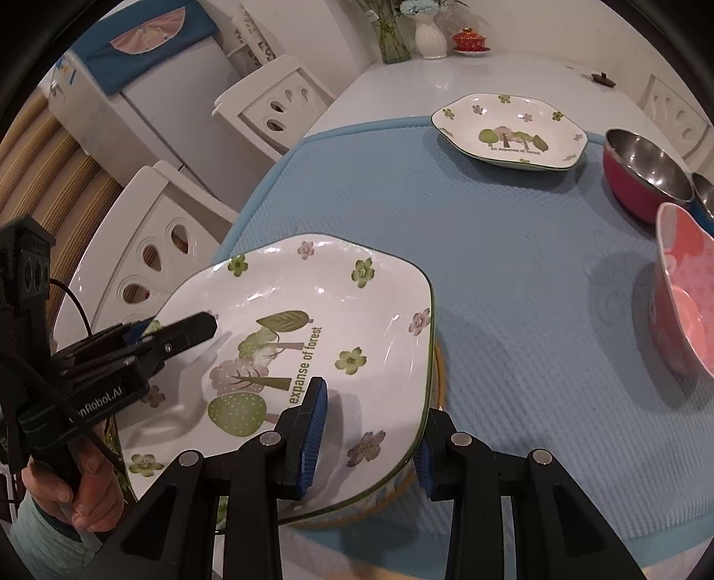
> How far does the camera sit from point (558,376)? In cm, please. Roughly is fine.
15
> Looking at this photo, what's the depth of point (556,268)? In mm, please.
177
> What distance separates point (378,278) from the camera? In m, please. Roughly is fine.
0.15
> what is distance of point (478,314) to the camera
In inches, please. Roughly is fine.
7
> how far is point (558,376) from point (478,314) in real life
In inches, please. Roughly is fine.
3
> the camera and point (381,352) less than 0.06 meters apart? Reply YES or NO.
NO
